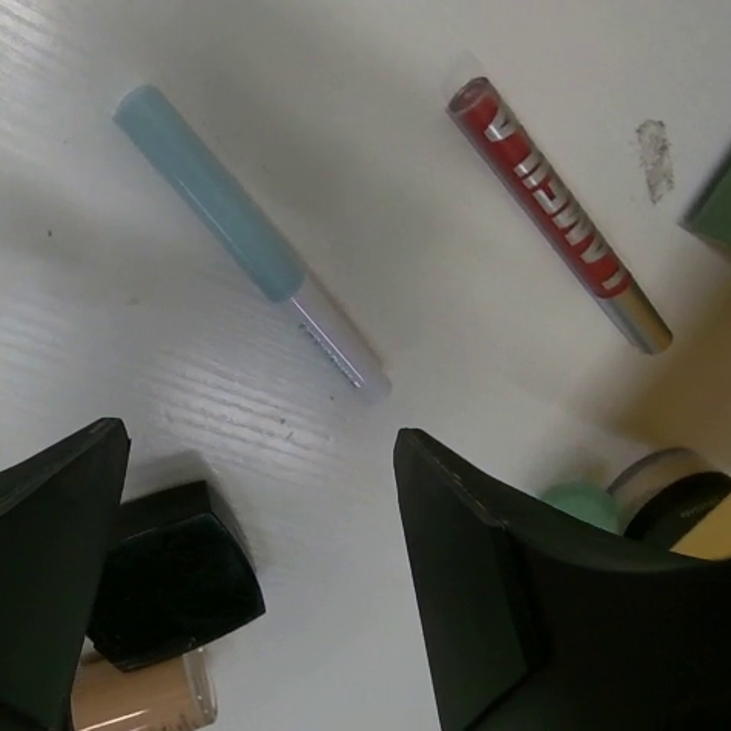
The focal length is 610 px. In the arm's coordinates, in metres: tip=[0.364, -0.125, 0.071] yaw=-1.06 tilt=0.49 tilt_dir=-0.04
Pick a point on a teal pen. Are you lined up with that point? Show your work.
Teal pen: pixel (251, 258)
Going straight down, the gripper lands at: (217, 344)
Offset right in the image: about 0.010 m
Offset up in the image: about 0.030 m
Image right, in the arm's axes = (cos(yaw), sin(yaw)) = (cos(-1.06), sin(-1.06)) = (0.489, -0.872)
Image up, in the arm's axes = (-sin(yaw), cos(yaw)) = (0.872, 0.489)
Move = offset right * image right + offset up * image up = 0.010 * (0.489, -0.872) + 0.030 * (0.872, 0.489) = (0.031, 0.006) m
Target = tip + move = (0.364, -0.125) + (0.031, 0.006) = (0.395, -0.119) m
Length of the move = sqrt(0.031^2 + 0.006^2) = 0.032 m
Lined up (within 0.02 m)? 0.032 >= 0.02, so no
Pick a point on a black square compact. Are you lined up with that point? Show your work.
Black square compact: pixel (171, 575)
Going straight down, the gripper lands at: (217, 344)
Offset right in the image: about -0.023 m
Offset up in the image: about -0.080 m
Image right, in the arm's axes = (cos(yaw), sin(yaw)) = (cos(-1.06), sin(-1.06)) = (0.489, -0.872)
Image up, in the arm's axes = (-sin(yaw), cos(yaw)) = (0.872, 0.489)
Move = offset right * image right + offset up * image up = -0.023 * (0.489, -0.872) + (-0.080) * (0.872, 0.489) = (-0.081, -0.019) m
Target = tip + move = (0.364, -0.125) + (-0.081, -0.019) = (0.283, -0.144) m
Length of the move = sqrt((-0.081)^2 + (-0.019)^2) = 0.083 m
Lined up (within 0.02 m)? 0.083 >= 0.02, so no
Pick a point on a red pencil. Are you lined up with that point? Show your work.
Red pencil: pixel (558, 214)
Going straight down, the gripper lands at: (217, 344)
Offset right in the image: about 0.108 m
Offset up in the image: about 0.040 m
Image right, in the arm's axes = (cos(yaw), sin(yaw)) = (cos(-1.06), sin(-1.06)) = (0.489, -0.872)
Image up, in the arm's axes = (-sin(yaw), cos(yaw)) = (0.872, 0.489)
Move = offset right * image right + offset up * image up = 0.108 * (0.489, -0.872) + 0.040 * (0.872, 0.489) = (0.088, -0.075) m
Target = tip + move = (0.364, -0.125) + (0.088, -0.075) = (0.452, -0.200) m
Length of the move = sqrt(0.088^2 + (-0.075)^2) = 0.116 m
Lined up (within 0.02 m)? 0.116 >= 0.02, so no
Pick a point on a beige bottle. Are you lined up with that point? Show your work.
Beige bottle: pixel (140, 693)
Going straight down, the gripper lands at: (217, 344)
Offset right in the image: about -0.039 m
Offset up in the image: about -0.134 m
Image right, in the arm's axes = (cos(yaw), sin(yaw)) = (cos(-1.06), sin(-1.06)) = (0.489, -0.872)
Image up, in the arm's axes = (-sin(yaw), cos(yaw)) = (0.872, 0.489)
Move = offset right * image right + offset up * image up = -0.039 * (0.489, -0.872) + (-0.134) * (0.872, 0.489) = (-0.136, -0.032) m
Target = tip + move = (0.364, -0.125) + (-0.136, -0.032) = (0.228, -0.157) m
Length of the move = sqrt((-0.136)^2 + (-0.032)^2) = 0.140 m
Lined up (within 0.02 m)? 0.140 >= 0.02, so no
